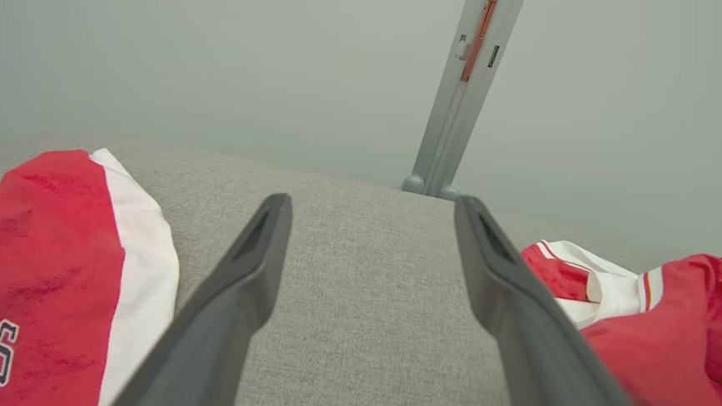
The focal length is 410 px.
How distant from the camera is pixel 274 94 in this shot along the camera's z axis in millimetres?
698

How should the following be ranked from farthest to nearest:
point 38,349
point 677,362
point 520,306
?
point 677,362 → point 38,349 → point 520,306

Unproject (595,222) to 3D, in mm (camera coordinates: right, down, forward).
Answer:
(468, 39, 812)

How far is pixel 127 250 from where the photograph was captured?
24.5 centimetres

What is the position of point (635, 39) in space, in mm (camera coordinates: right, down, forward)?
(436, -260, 627)

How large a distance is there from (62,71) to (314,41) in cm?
44.2

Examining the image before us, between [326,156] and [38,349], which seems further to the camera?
[326,156]

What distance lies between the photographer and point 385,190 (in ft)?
1.480

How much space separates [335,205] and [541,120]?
1.595 feet

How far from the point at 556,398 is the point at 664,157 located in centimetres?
86.4

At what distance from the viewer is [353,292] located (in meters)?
0.289

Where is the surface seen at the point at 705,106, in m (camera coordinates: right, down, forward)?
(0.596, -0.166, 0.683)

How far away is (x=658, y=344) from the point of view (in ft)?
0.748

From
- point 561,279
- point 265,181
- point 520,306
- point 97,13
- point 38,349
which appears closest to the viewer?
point 520,306

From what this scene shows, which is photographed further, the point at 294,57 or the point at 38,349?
the point at 294,57

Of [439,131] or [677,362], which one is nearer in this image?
[677,362]

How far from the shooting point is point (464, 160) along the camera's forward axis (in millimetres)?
751

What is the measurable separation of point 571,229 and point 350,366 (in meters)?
0.348

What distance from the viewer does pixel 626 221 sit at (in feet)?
2.664

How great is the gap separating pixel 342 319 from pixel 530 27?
57.1 cm

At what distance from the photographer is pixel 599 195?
78.1cm

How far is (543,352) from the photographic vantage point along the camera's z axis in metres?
0.068

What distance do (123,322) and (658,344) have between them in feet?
0.964
